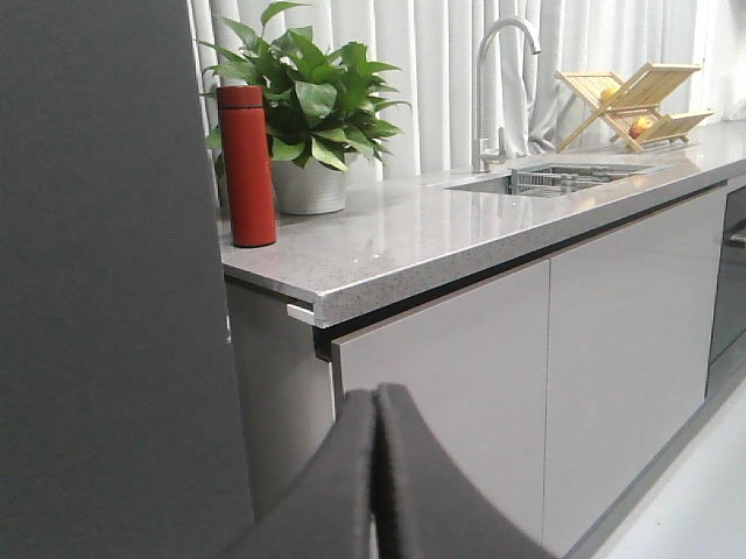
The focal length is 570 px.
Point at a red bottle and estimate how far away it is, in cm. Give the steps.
Location: (246, 164)
Edges: (238, 85), (256, 248)
Size in pixels = sqrt((256 - 238)**2 + (248 - 85)**2) = 164 px
Actual size ~ 24.1 cm
Distance = focal length * actual size / size in pixels = 570 * 24.1 / 164 = 83.8 cm
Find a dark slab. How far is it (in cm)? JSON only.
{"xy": [105, 291], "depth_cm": 44.5}
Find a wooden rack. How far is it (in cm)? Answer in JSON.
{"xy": [634, 98], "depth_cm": 217.8}
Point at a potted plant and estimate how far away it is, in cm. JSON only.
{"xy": [308, 118], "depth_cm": 101.4}
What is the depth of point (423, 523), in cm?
6.8
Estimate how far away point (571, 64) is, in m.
2.29
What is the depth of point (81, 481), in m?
0.45
